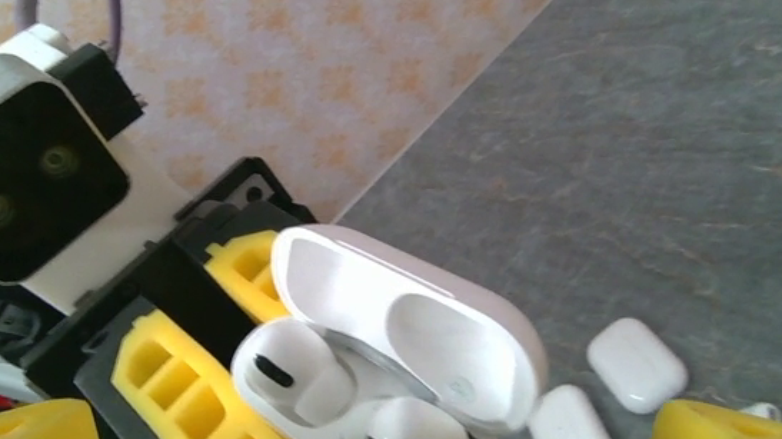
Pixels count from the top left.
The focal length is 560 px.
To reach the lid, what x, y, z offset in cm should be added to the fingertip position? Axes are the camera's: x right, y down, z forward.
(1.3, -1.6, -0.1)

